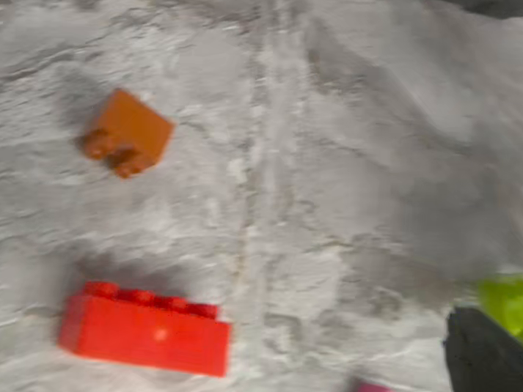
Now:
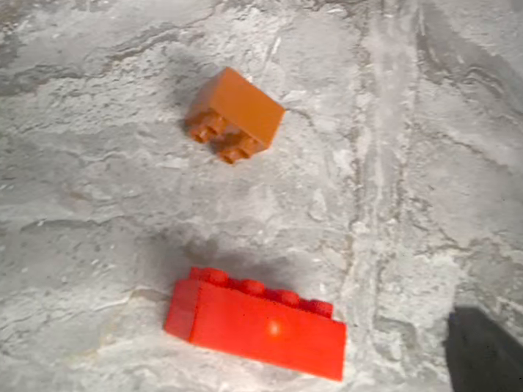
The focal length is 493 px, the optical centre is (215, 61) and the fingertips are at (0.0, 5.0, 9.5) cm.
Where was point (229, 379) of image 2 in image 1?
[123, 386]
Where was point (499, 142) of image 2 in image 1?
[380, 145]
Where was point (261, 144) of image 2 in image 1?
[152, 159]
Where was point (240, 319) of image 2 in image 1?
[131, 328]
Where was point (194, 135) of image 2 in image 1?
[89, 152]
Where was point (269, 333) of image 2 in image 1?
[156, 339]
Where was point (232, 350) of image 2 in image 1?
[124, 358]
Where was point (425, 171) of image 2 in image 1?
[313, 175]
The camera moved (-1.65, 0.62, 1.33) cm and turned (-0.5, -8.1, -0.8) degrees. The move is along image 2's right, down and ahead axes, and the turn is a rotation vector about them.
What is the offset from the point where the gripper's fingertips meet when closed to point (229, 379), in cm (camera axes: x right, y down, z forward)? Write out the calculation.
Same point in image 1: (123, 386)
Lens distortion: small
With the camera's turn undone = (123, 386) rotated by (0.5, 8.1, 0.8) degrees = (190, 374)
Disparity in x = 190 - 229 = -39 px
Pixels from centre = 190 - 215 = -25 px
Depth = (focal length * move right - pixels from centre * move ahead) / disparity = (493 * (-1.65) - (-25) * 1.33) / (-39) = (-813.45 - (-33.25)) / (-39) = -780.2 / (-39) = 20.0 cm
Right of the camera: about 0.6 cm
Down from the camera: about 12.1 cm
Offset = (right, down, depth) - fingertips = (0.6, 12.1, 20.0) - (0.0, 5.0, 9.5) = (0.6, 7.1, 10.5) cm
Between the fingers? no
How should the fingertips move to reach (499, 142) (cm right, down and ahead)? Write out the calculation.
Same point in image 1: (380, 145)
Lens distortion: small
With the camera's turn undone = (380, 145) rotated by (0.5, 8.1, 0.8) degrees = (460, 148)
Disparity in x = 460 - 499 = -39 px
Pixels from centre = 460 - 215 = 245 px
Depth = (focal length * move right - pixels from centre * move ahead) / disparity = (493 * (-1.65) - 245 * 1.33) / (-39) = (-813.45 - 325.85) / (-39) = -1139.3 / (-39) = 29.2 cm
Right of the camera: about 16.8 cm
Down from the camera: about 4.5 cm
Offset = (right, down, depth) - fingertips = (16.8, 4.5, 29.2) - (0.0, 5.0, 9.5) = (16.8, -0.5, 19.7) cm
Between the fingers? no
